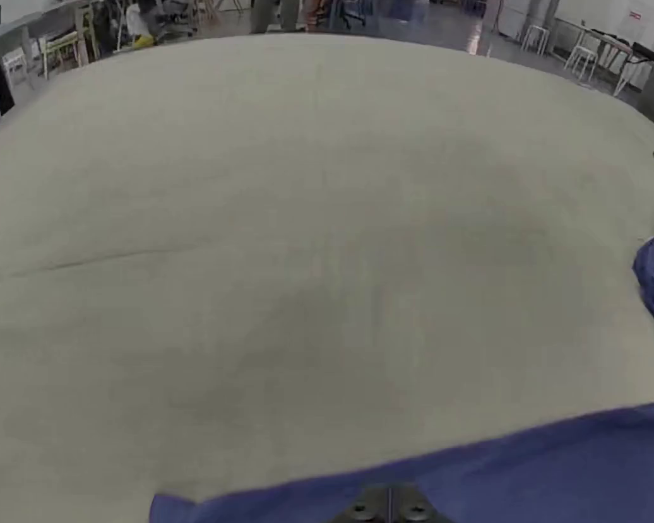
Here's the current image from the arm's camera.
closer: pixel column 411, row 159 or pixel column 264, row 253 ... Pixel column 264, row 253
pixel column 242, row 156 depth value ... 38 centimetres
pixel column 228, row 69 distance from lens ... 64 centimetres
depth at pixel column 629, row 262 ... 29 centimetres
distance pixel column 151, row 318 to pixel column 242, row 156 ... 21 centimetres
